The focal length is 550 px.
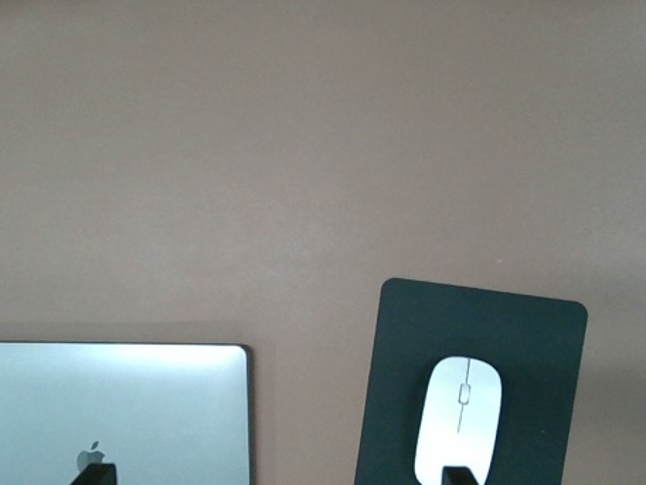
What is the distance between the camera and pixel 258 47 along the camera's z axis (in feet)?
1.610

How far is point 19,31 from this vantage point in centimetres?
52.9

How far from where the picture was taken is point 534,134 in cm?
45.1

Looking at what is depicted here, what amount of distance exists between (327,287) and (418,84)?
185 mm

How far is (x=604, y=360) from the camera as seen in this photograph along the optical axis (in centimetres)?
43.1

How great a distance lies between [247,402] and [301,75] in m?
0.285

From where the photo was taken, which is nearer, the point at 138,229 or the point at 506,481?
the point at 506,481

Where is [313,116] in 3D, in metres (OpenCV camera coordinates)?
(-0.008, -0.106, 0.479)

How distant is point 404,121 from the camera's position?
1.533 ft

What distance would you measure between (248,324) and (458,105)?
0.835 feet

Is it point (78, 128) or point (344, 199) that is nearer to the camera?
point (344, 199)

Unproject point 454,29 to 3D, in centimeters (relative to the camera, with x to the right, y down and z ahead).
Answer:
(10.7, -17.4, 46.6)

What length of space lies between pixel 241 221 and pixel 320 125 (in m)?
0.107

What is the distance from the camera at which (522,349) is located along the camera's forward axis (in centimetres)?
44.1

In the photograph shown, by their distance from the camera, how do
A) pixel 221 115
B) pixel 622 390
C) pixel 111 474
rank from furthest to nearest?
pixel 221 115, pixel 622 390, pixel 111 474

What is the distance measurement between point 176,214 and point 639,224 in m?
0.384

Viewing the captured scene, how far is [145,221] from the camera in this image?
49.8 cm

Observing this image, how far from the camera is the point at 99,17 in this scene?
51.6cm

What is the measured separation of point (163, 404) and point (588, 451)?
0.359 m

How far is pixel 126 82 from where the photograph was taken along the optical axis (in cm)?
50.8

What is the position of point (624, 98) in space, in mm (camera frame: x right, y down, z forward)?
(236, -112, 442)

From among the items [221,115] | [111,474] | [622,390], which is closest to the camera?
[111,474]
